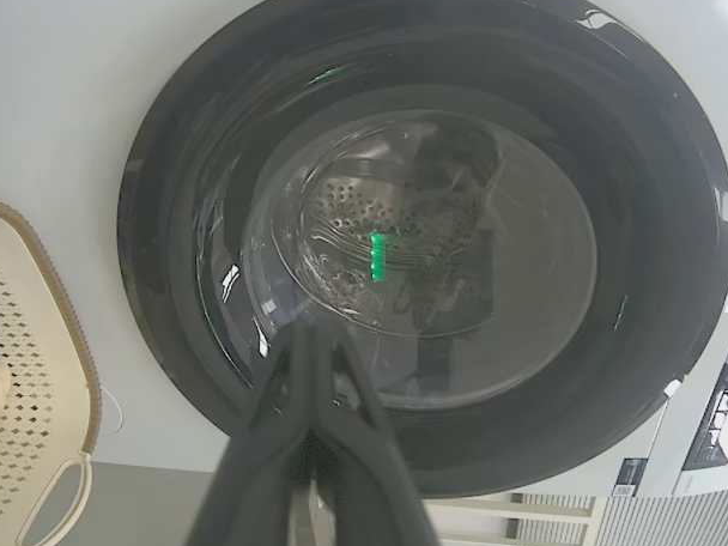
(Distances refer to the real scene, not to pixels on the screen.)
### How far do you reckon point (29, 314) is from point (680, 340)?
55.9 centimetres.

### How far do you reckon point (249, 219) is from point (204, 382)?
16.5 centimetres.

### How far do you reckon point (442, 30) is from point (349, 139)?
12.1 centimetres.

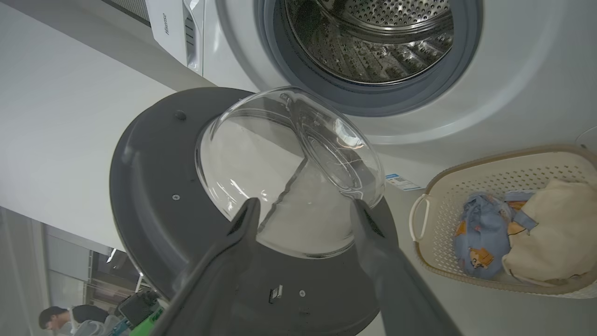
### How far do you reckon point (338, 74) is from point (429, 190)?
31.8 centimetres.

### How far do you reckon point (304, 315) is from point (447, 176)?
43.2 centimetres.

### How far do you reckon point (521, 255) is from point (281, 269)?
38.7 centimetres.

